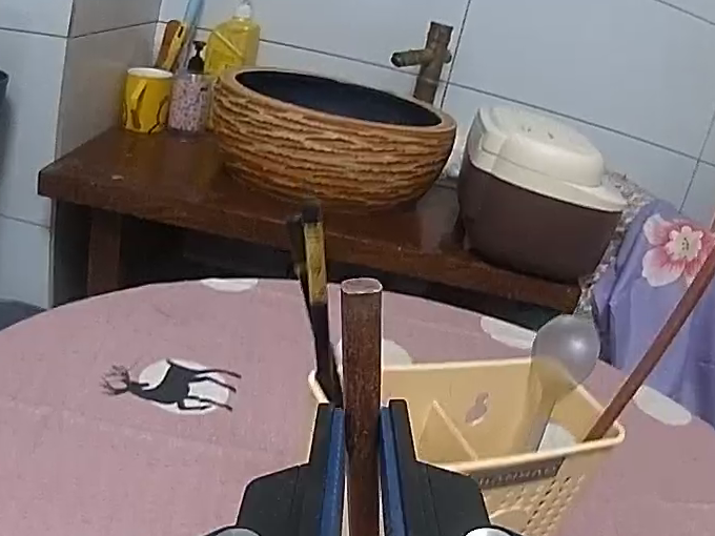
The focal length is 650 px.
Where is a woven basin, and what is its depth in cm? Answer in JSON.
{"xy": [334, 141], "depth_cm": 84.7}
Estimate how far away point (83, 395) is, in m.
0.445
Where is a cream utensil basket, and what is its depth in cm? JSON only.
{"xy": [554, 472], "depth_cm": 27.3}
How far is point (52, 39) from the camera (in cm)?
81.8
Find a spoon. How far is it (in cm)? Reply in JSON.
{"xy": [563, 343], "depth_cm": 32.4}
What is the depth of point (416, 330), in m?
0.662
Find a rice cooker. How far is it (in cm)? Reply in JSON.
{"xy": [532, 192], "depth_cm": 81.1}
